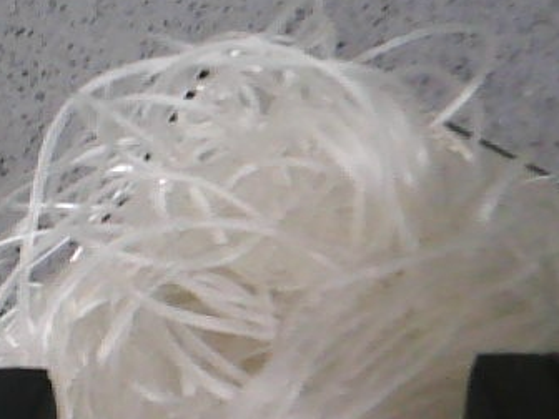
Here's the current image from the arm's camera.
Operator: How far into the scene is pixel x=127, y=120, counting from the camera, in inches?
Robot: 9.1 inches.
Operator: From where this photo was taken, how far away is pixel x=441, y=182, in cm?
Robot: 19.4 centimeters.
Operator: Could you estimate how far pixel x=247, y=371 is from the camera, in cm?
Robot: 17.4 centimeters.
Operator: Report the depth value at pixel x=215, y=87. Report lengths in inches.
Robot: 8.6 inches.
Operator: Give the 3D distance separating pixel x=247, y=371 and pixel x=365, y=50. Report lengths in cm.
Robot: 12.3 centimeters.
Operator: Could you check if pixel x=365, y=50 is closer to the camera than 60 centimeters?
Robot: Yes.
